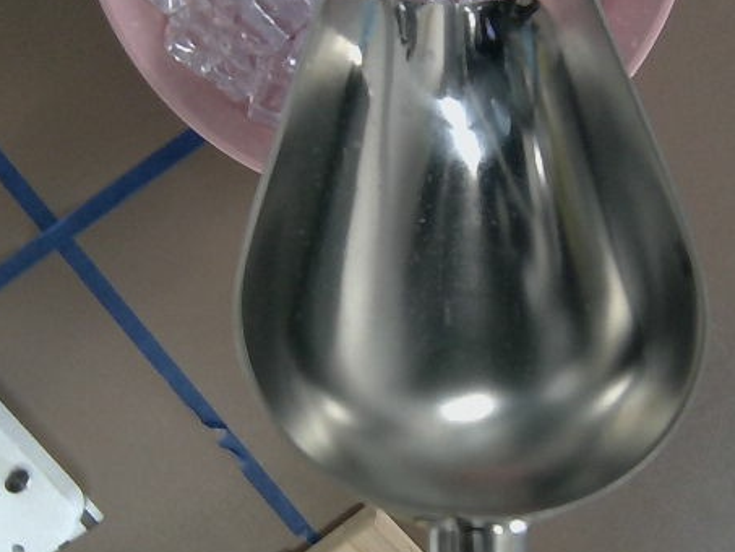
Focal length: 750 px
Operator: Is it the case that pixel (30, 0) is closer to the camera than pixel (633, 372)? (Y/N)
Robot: N
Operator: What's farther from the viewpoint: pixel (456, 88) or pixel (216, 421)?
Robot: Pixel (216, 421)
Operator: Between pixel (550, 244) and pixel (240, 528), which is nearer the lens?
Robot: Pixel (550, 244)
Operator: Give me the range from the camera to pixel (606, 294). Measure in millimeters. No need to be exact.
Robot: 128 mm
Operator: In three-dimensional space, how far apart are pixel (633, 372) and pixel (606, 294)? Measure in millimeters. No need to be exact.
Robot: 14 mm
